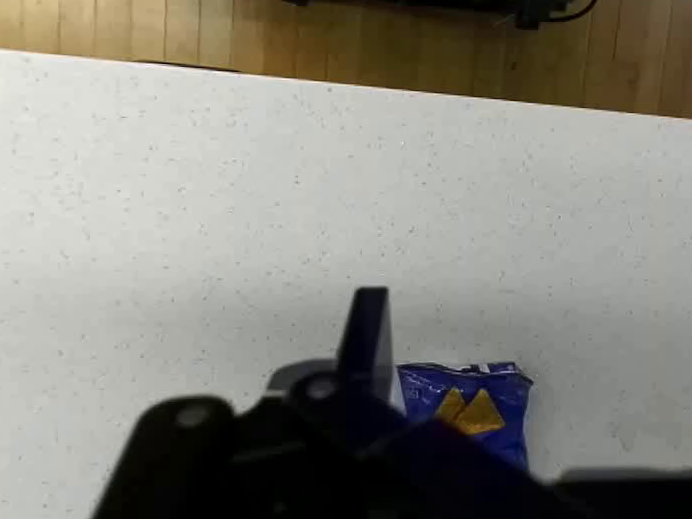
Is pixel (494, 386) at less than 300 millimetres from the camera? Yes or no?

No

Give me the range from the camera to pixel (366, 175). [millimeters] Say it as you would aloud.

Five hundred seventy-nine millimetres

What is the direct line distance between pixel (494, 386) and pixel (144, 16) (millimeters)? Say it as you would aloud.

One thousand nineteen millimetres

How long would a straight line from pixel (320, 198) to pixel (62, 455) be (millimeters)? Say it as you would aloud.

Two hundred eighty millimetres

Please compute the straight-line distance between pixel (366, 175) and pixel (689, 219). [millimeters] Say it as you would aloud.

Two hundred ninety millimetres

